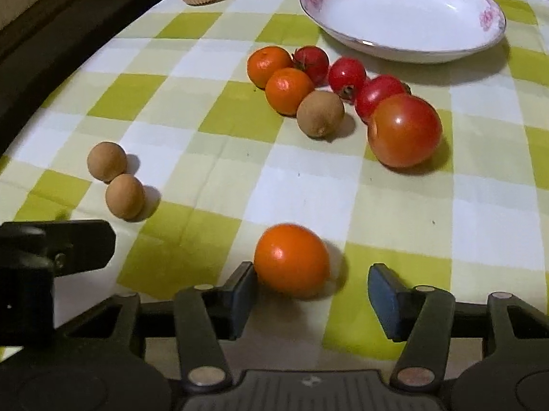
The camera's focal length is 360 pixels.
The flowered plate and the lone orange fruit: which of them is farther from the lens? the flowered plate
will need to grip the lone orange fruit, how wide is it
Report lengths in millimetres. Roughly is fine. 31 mm
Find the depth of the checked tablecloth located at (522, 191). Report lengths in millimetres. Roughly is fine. 189 mm
